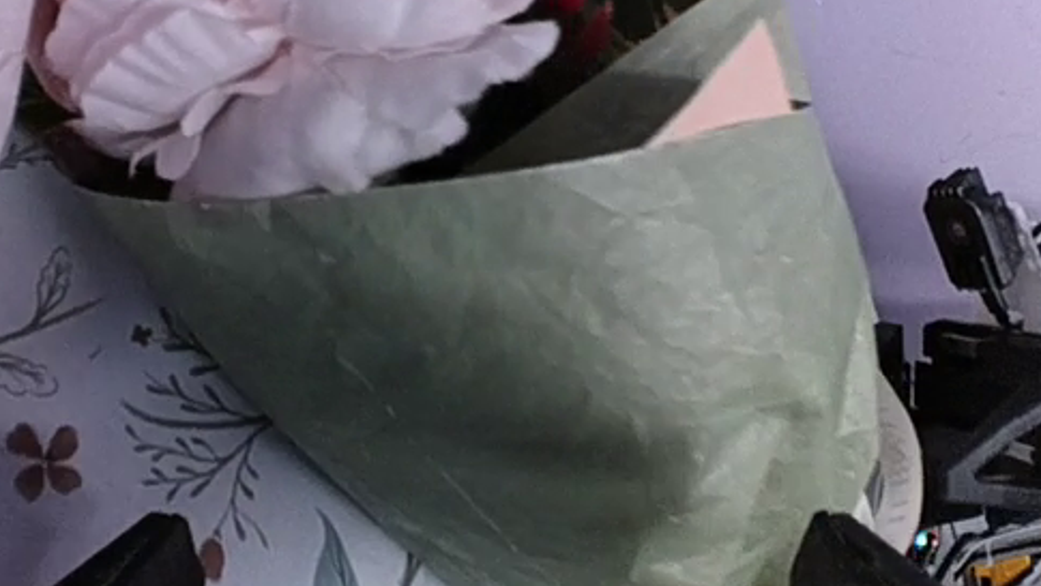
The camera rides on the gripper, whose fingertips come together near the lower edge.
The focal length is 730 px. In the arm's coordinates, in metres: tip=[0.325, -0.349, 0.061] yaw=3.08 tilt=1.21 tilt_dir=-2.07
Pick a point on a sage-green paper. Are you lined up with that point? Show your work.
Sage-green paper: pixel (584, 370)
Where the gripper would land if lowered straight down: (276, 564)
Error right in the image ≈ -0.001 m
Error up in the image ≈ 0.025 m
Image right, in the arm's axes = (cos(yaw), sin(yaw)) = (cos(3.08), sin(3.08)) = (-0.998, 0.062)
Image up, in the arm's axes = (-sin(yaw), cos(yaw)) = (-0.062, -0.998)
Move = error right * image right + error up * image up = -0.001 * (-0.998, 0.062) + 0.025 * (-0.062, -0.998) = (-0.001, -0.025) m
Target = tip + move = (0.325, -0.349) + (-0.001, -0.025) = (0.324, -0.374) m
Distance to move = sqrt((-0.001)^2 + (-0.025)^2) = 0.025 m
Lined up (within 0.02 m)? 0.025 >= 0.02, so no
